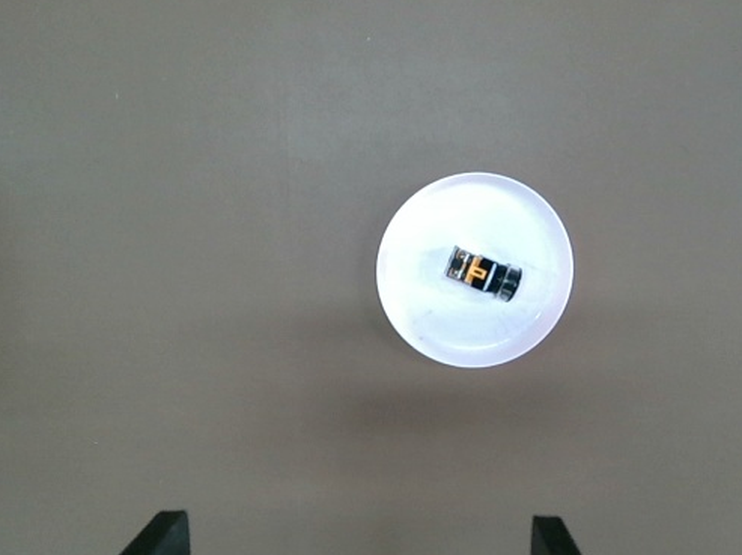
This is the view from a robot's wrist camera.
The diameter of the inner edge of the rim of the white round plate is 175 millimeters.
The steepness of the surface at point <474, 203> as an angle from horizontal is 4 deg.
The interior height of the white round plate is 15 millimeters.
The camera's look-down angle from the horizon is 82 deg.
